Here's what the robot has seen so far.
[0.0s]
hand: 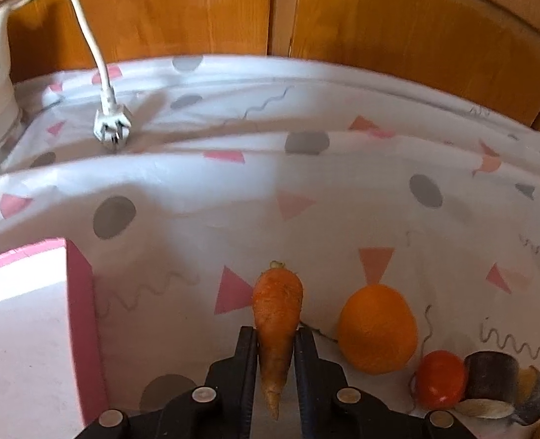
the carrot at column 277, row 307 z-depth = 0.116 m
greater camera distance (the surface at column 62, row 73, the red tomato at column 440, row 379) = the surface at column 62, row 73
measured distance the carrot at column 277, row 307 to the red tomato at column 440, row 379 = 0.084 m
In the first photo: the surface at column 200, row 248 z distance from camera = 0.165 m
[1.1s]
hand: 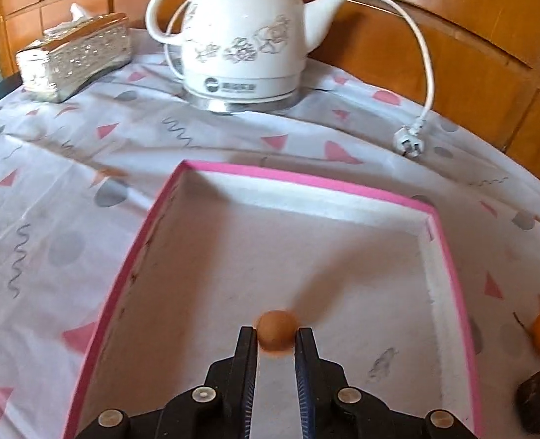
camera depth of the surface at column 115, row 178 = 0.229 m
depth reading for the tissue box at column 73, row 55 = 0.329 m
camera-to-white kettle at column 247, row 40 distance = 0.267 m
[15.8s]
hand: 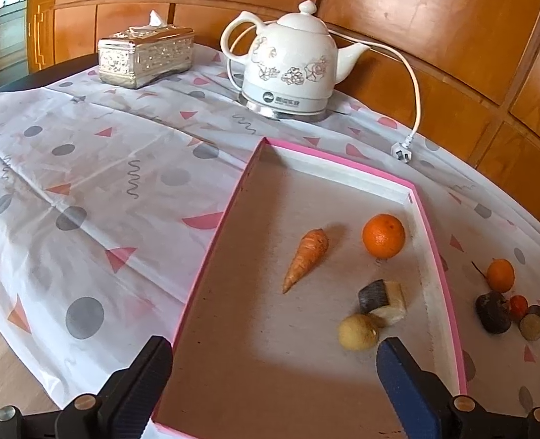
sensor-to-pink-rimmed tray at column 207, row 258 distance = 0.195 m
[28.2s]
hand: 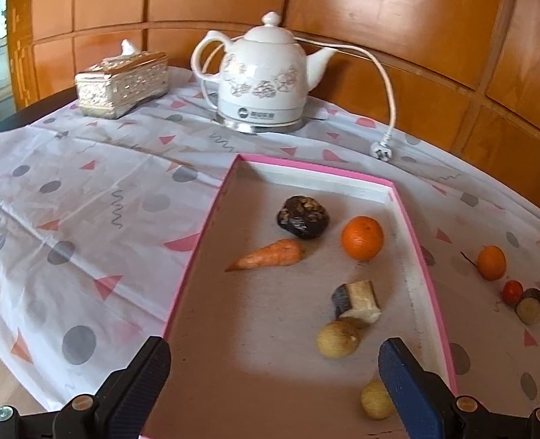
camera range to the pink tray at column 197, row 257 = 0.223 m
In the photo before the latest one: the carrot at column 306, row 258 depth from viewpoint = 0.228 m
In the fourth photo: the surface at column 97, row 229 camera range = 0.267 m
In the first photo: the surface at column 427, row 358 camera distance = 0.122 m
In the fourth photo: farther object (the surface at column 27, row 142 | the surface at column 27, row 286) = the surface at column 27, row 142
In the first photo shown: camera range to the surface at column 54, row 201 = 0.168 m
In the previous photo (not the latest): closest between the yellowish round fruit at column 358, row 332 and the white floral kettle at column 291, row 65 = the yellowish round fruit
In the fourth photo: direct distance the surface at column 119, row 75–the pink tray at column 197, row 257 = 0.439 m
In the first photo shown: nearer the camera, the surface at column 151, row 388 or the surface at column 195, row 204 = the surface at column 151, row 388
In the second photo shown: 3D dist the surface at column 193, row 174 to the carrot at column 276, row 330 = 0.129 m
